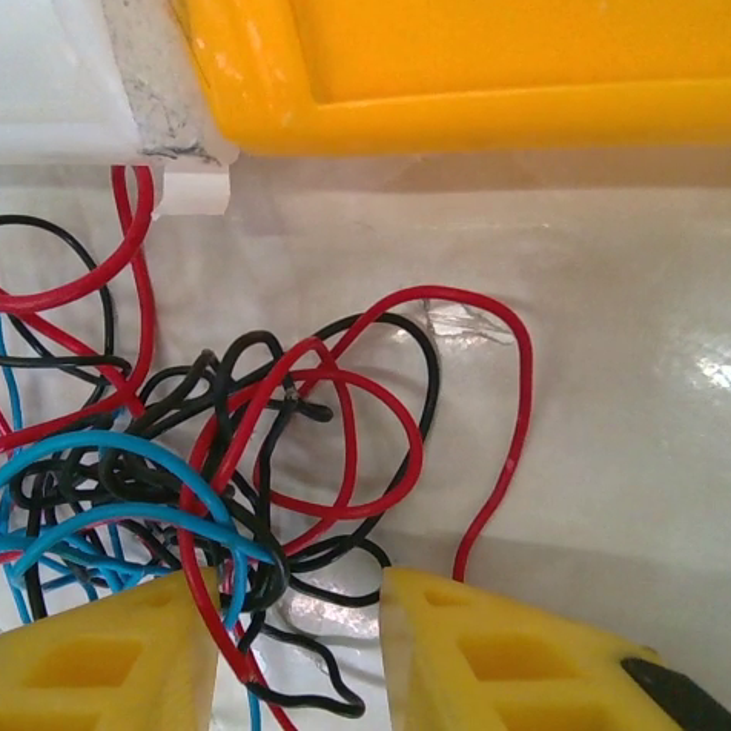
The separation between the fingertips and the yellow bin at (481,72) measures 76 millimetres.
